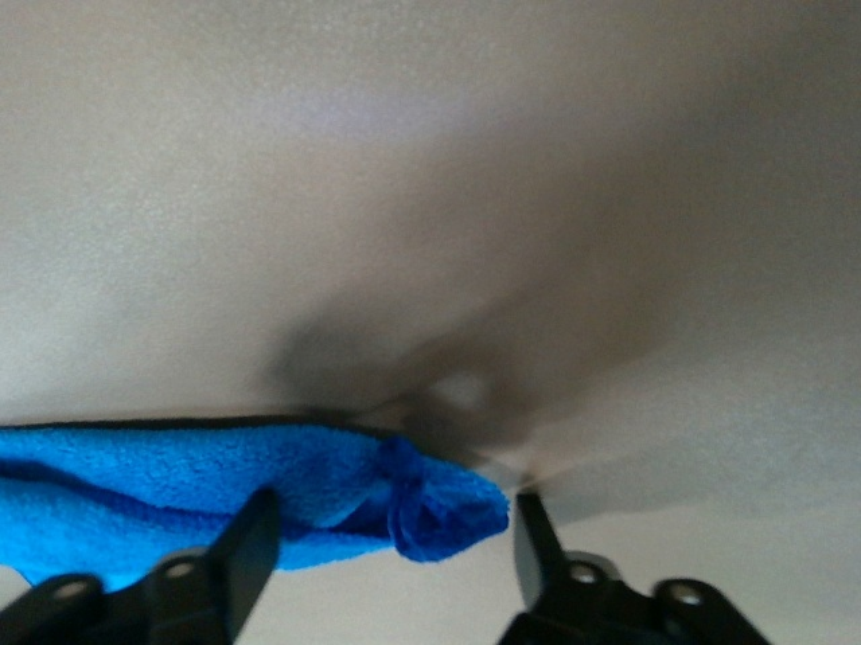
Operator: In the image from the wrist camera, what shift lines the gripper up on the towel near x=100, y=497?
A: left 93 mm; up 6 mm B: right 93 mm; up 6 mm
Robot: A
